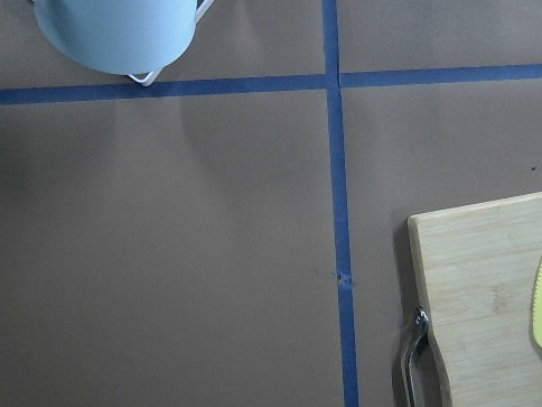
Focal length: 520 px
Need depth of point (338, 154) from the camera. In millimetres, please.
349 millimetres from the camera.
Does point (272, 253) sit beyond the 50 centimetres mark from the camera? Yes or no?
no
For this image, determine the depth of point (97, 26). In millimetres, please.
221 millimetres.
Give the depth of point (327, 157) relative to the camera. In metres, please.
Close to 0.348 metres.
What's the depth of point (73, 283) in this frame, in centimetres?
It's 33.9 centimetres away.
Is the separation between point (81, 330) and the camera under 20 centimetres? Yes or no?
no
